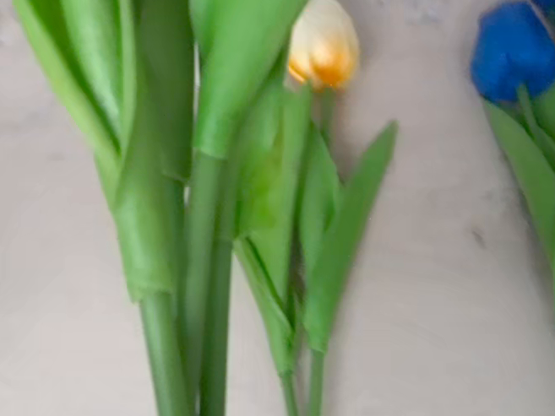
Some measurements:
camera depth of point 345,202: 26 cm
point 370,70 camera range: 30 cm
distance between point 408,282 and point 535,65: 10 cm
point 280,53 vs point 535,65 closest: point 280,53
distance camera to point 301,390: 25 cm
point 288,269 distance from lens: 25 cm
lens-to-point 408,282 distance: 26 cm
